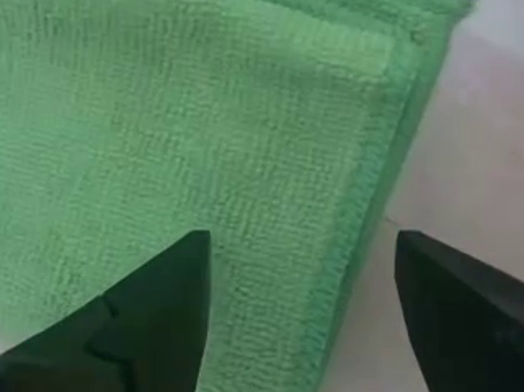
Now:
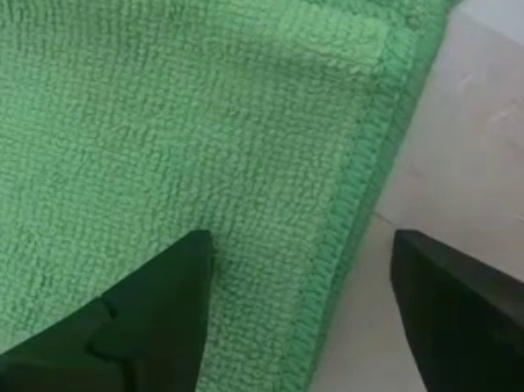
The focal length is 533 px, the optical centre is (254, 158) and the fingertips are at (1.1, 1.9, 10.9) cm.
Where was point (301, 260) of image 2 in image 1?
[311, 260]
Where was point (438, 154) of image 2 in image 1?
[442, 160]
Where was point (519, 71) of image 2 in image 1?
[518, 81]
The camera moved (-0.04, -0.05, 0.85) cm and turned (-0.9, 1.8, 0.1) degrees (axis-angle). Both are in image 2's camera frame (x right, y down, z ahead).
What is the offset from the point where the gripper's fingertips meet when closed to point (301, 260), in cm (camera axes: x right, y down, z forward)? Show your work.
Match in image 1: (311, 260)
Lens distortion: small
With the camera's turn undone = (311, 260) rotated by (0.9, -1.8, -0.1) degrees = (294, 251)
Shift in y = 251 - 260 = -9 px, too small to triangulate
Depth by eye: about 11.1 cm
Right of the camera = (x - centre x) * depth / focal length = (301 - 254) * 11.1 / 533 = 1.0 cm
Down from the camera = (y - centre y) * depth / focal length = (260 - 158) * 11.1 / 533 = 2.1 cm
Offset = (right, down, depth) - fingertips = (1.0, 2.1, 11.1) - (1.1, 1.9, 10.9) = (-0.1, 0.2, 0.2) cm
If I closed now, would that point be between the fingertips? yes
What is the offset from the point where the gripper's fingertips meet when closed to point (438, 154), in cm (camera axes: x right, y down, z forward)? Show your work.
Match in image 1: (442, 160)
Lens distortion: small
With the camera's turn undone = (442, 160) rotated by (0.9, -1.8, -0.1) degrees = (423, 151)
Shift in x = 423 - 438 = -15 px
Pixels from centre = 423 - 254 = 169 px
Depth = (focal length * move right - pixels from centre * move ahead) / shift = (533 * (-0.04) - 169 * 0.85) / (-15) = (-21.32 - 143.65) / (-15) = -164.97 / (-15) = 11.0 cm
Right of the camera = (x - centre x) * depth / focal length = (438 - 254) * 11.0 / 533 = 3.8 cm
Down from the camera = (y - centre y) * depth / focal length = (154 - 158) * 11.0 / 533 = -0.1 cm
Offset = (right, down, depth) - fingertips = (3.8, -0.1, 11.0) - (1.1, 1.9, 10.9) = (2.7, -2.0, 0.1) cm
If I closed now, would that point be between the fingertips? maybe
